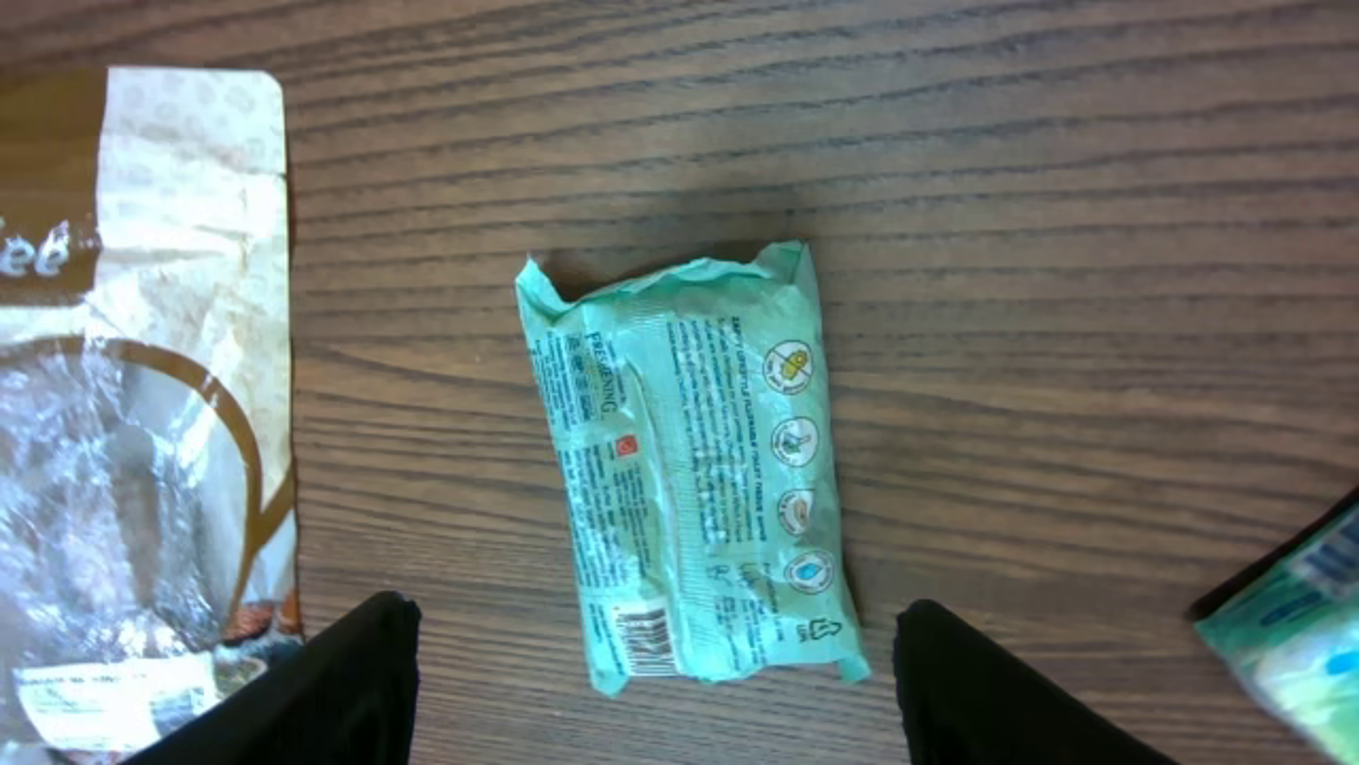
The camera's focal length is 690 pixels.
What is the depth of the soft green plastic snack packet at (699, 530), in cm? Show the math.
Actual size ≈ 11.1 cm
Opposite edges: (664, 267), (720, 680)
Size in pixels = √((720 − 664)² + (680 − 267)²) = 417 px
Distance from the camera = focal length × actual size ÷ size in pixels = 690 × 11.1 ÷ 417 = 18.4 cm
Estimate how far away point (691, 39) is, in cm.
17.3
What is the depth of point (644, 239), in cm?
18.5
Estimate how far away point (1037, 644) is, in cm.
19.6
